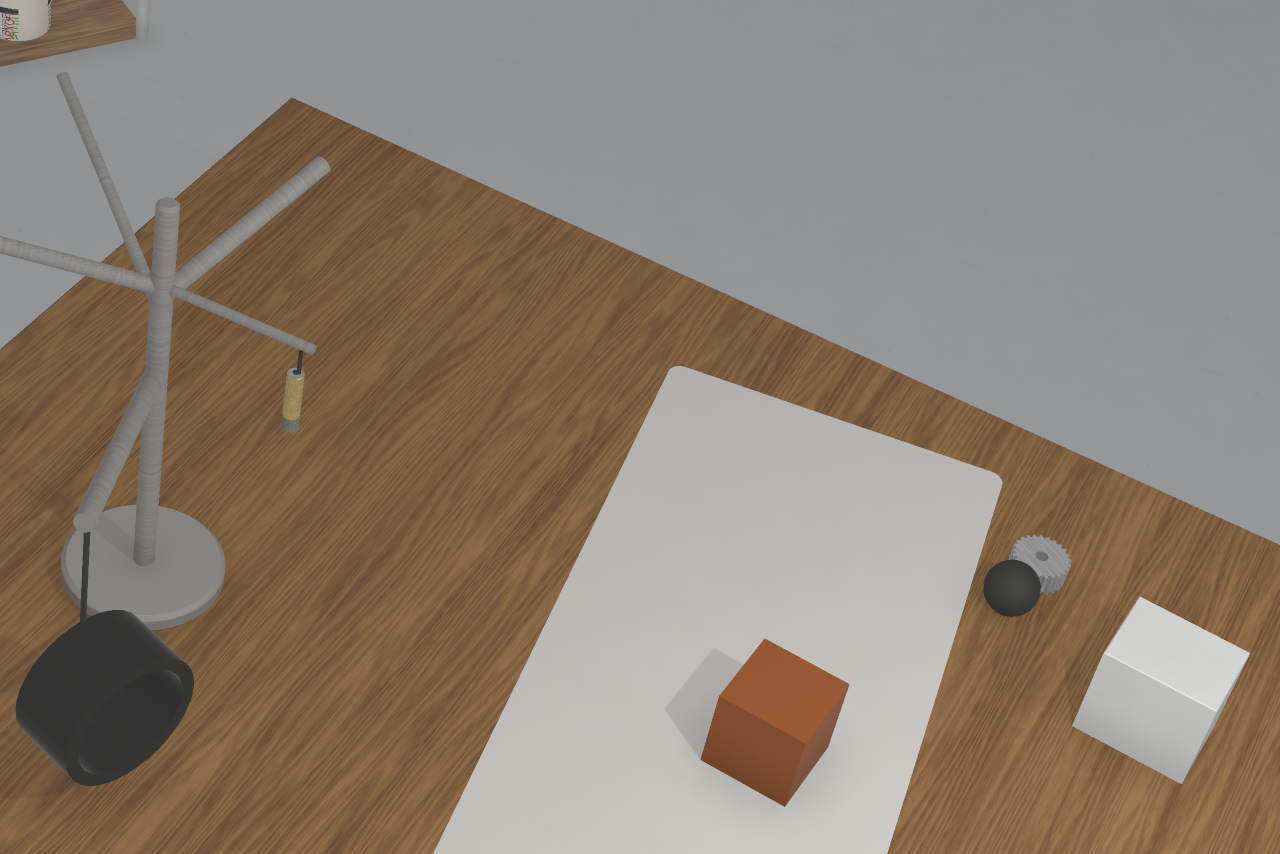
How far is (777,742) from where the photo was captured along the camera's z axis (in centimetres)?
164.6

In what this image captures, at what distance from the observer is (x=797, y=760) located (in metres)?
1.646

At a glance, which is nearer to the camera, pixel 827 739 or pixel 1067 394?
pixel 827 739

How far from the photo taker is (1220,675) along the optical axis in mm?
1725

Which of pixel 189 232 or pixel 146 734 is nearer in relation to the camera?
pixel 146 734

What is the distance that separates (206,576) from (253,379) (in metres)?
0.212

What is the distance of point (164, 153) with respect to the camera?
330.7cm

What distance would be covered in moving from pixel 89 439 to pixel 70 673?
1.097ft

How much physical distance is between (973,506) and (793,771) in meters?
0.340

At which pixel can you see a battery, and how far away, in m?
(292, 400), 1.563 m

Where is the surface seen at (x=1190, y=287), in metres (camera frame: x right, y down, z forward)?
(0.729, -0.185, 3.477)

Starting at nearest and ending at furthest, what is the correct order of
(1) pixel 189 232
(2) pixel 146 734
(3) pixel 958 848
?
(2) pixel 146 734 < (3) pixel 958 848 < (1) pixel 189 232

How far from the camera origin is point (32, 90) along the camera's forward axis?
3354mm

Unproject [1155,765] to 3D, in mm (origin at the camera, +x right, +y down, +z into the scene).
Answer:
(344, 226, 1752)

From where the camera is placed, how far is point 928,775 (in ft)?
5.633

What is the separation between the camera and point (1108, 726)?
175.4 centimetres

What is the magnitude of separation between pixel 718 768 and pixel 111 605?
0.403 metres

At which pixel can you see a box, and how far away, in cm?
(1160, 689), 171.4 cm

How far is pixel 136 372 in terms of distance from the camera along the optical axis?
186.6 centimetres
